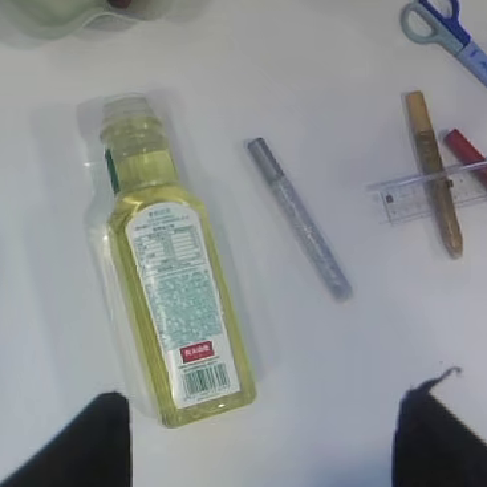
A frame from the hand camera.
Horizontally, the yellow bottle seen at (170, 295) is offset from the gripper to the left.
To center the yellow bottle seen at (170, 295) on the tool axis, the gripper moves 2 inches left and 3 inches down.
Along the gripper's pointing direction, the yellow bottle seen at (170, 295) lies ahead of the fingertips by 9 inches.
